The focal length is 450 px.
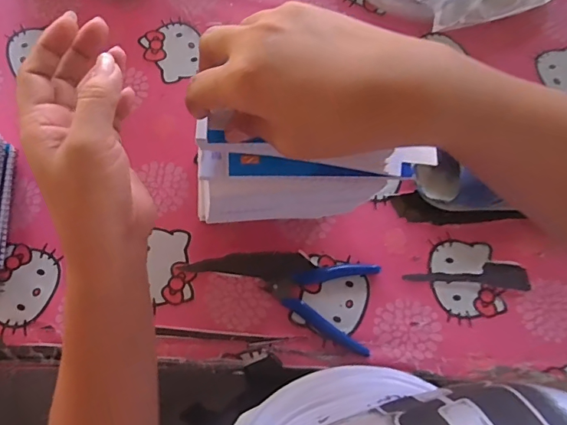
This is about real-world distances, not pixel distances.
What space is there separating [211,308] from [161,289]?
0.06 meters

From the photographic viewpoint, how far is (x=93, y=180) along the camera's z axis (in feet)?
0.70

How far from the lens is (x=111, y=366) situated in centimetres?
26.6

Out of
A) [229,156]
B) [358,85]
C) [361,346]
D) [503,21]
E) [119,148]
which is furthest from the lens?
[503,21]

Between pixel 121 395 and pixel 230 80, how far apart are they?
0.671 ft

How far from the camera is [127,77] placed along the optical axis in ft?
1.64

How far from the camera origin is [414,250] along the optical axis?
0.50m

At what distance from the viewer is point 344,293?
48.0 centimetres

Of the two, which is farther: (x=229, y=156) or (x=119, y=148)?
(x=229, y=156)

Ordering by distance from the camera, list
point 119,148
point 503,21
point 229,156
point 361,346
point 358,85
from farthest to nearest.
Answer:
point 503,21
point 361,346
point 229,156
point 119,148
point 358,85

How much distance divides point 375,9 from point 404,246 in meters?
0.30

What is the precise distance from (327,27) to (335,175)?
0.14 metres

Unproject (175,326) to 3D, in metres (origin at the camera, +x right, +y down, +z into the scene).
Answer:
(-0.112, 0.113, 0.446)

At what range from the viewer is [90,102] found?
0.703ft

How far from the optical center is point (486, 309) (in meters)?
0.50

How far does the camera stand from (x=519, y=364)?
19.39 inches

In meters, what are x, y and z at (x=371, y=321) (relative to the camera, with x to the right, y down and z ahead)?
(0.084, 0.107, 0.477)

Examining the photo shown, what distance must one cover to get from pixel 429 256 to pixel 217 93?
1.167ft

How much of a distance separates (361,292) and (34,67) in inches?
14.54

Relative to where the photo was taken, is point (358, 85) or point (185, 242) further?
point (185, 242)

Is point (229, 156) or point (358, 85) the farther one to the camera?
point (229, 156)

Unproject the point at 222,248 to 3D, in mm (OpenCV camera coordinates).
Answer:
(-68, 37, 472)

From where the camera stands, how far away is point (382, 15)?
0.57 metres
